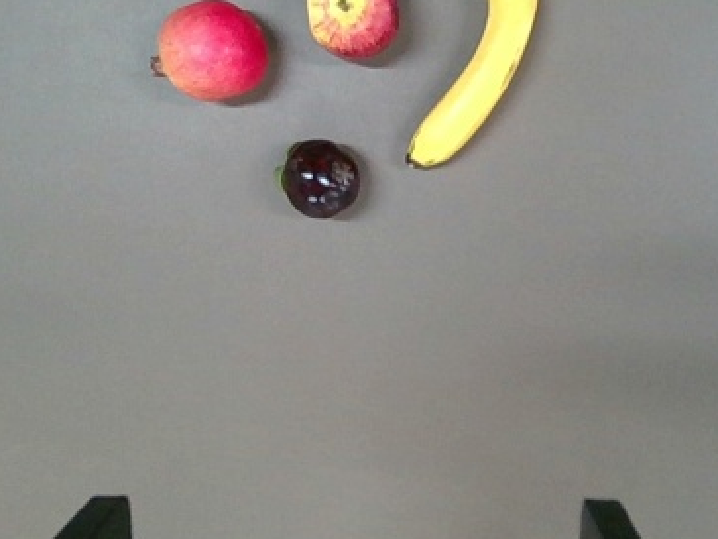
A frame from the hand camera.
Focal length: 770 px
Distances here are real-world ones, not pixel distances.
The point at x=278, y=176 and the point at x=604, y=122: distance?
roughly 26.1 centimetres

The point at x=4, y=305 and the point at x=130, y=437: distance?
roughly 16.0 centimetres

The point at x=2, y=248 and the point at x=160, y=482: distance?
roughly 24.7 centimetres

